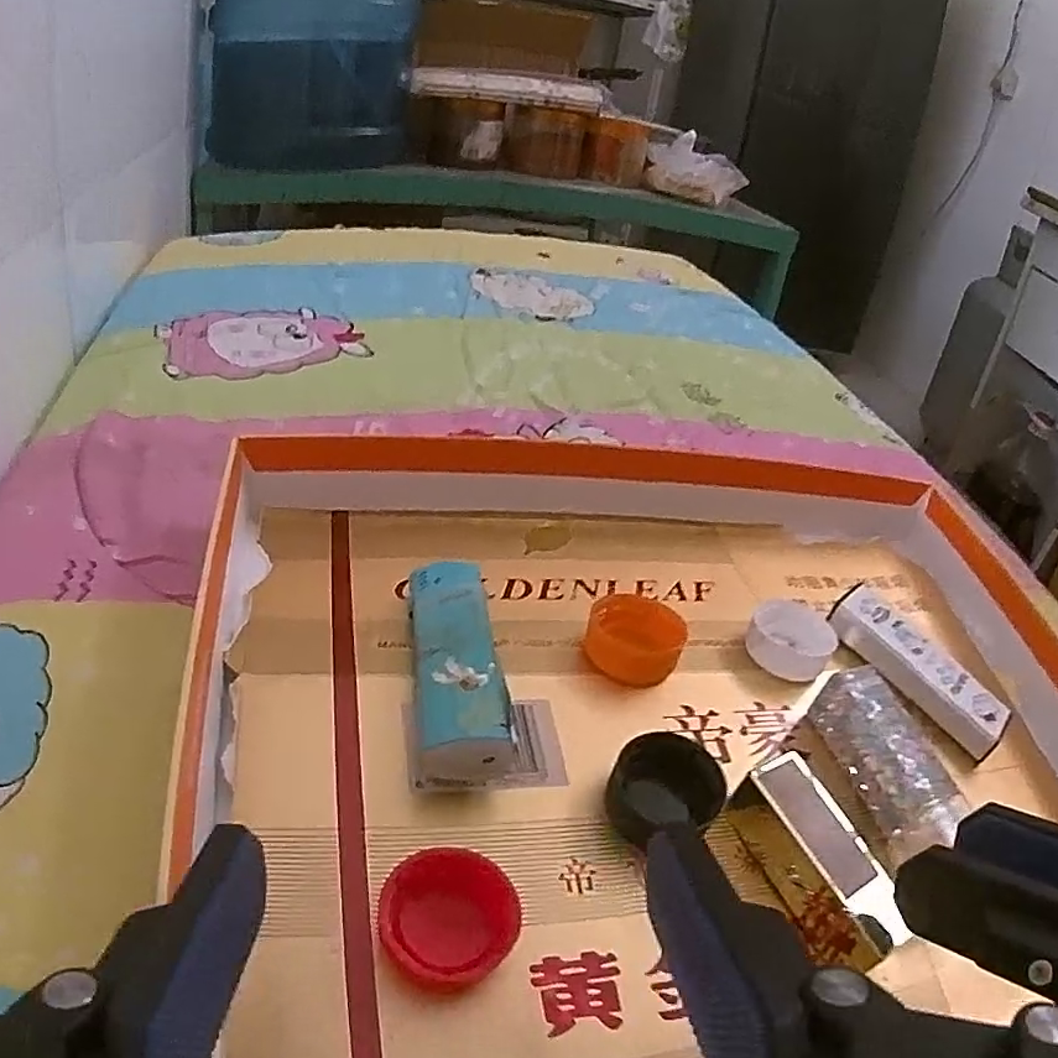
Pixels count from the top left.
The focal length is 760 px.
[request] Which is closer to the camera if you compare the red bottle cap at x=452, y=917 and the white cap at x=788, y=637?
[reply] The red bottle cap
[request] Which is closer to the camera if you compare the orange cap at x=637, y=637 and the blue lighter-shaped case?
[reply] The blue lighter-shaped case
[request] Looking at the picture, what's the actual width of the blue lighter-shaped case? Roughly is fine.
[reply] Roughly 22 millimetres
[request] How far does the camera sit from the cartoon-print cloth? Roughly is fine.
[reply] Roughly 174 millimetres
